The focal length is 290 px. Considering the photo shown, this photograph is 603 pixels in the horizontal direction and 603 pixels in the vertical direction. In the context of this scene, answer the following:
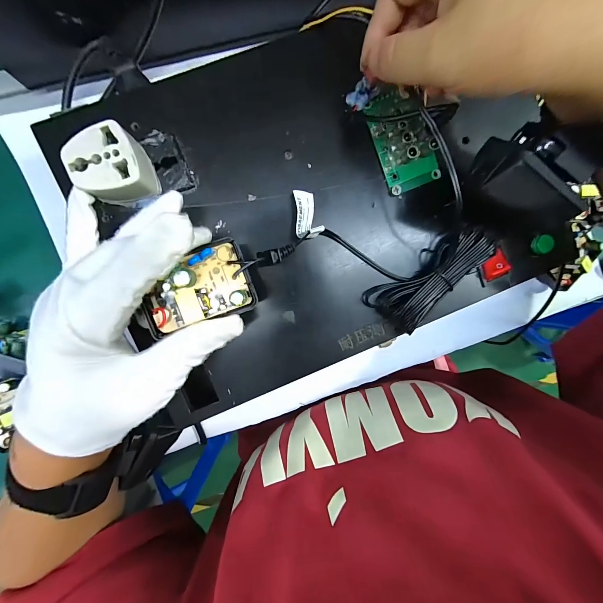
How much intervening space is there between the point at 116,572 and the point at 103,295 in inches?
8.59

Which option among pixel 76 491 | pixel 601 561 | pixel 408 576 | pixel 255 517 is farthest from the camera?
pixel 255 517

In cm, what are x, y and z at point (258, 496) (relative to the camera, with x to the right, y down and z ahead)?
(-3.3, 14.8, 22.3)

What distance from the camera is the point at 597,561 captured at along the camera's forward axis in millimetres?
131

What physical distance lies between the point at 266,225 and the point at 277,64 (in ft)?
0.36

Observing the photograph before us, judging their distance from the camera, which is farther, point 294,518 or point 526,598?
point 294,518

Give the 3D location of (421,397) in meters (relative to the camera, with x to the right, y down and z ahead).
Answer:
(0.099, 0.079, 0.242)

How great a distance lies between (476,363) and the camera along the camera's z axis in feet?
3.65

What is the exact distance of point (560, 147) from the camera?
15.1 cm

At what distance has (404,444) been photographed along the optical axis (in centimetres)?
21.9

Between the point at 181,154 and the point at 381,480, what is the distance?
26.5 centimetres

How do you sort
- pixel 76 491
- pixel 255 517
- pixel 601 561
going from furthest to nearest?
pixel 255 517, pixel 76 491, pixel 601 561

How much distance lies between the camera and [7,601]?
7.85 inches

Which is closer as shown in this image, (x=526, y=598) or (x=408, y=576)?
(x=526, y=598)

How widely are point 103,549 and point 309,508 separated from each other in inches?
6.14

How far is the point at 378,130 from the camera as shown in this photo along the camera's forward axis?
0.21 meters

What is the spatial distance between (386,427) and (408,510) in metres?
0.06

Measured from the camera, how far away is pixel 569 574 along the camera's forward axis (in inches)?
5.24

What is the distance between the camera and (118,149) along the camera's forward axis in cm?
16.4

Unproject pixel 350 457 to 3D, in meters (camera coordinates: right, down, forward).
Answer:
(0.039, 0.125, 0.234)

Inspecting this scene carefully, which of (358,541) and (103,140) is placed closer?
(103,140)

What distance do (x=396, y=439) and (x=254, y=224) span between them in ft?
0.64

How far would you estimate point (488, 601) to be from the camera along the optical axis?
0.462 ft
